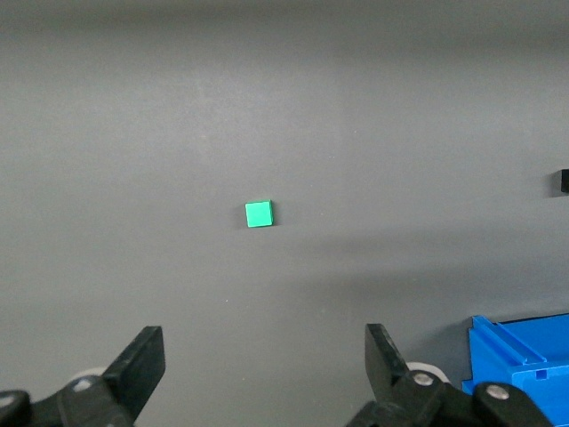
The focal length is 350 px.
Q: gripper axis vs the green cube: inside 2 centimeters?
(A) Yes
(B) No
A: (B)
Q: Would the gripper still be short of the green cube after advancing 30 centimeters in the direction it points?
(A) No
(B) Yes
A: (B)
